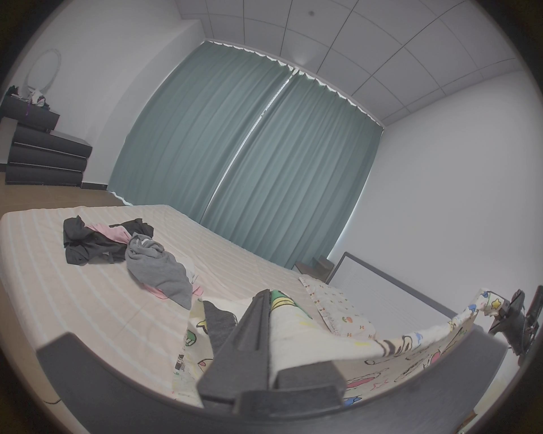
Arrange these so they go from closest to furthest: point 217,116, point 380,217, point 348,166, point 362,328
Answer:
point 362,328
point 380,217
point 217,116
point 348,166

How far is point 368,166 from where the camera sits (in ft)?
5.856

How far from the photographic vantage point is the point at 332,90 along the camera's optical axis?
1632 mm

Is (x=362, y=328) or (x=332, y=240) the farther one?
(x=332, y=240)

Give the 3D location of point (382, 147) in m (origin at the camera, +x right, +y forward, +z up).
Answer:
(1.629, 1.681, 1.019)

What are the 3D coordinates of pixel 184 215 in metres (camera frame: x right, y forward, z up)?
(-0.881, 1.364, 0.016)

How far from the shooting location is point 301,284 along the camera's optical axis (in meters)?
1.208

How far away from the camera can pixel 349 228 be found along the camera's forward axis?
171.2 centimetres

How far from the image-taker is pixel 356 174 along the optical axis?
177.7 cm

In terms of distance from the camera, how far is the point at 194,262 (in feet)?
2.395

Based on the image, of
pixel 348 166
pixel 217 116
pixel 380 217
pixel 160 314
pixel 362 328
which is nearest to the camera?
pixel 160 314

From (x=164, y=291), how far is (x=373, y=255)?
1.516m

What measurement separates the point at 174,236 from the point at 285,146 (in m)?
1.494

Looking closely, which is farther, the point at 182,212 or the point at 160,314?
the point at 182,212

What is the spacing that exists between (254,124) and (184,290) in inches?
70.61

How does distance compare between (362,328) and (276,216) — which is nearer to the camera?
(362,328)

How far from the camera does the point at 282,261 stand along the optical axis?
1.786 m

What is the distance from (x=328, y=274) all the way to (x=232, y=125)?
211.9 cm

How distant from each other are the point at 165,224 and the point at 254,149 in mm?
1238

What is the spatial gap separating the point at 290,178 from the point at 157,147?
1768 mm

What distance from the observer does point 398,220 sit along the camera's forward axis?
103.5cm

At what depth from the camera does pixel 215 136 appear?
155.9cm

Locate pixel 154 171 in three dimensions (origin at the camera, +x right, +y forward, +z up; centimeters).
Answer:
(-148.2, 152.6, 58.8)
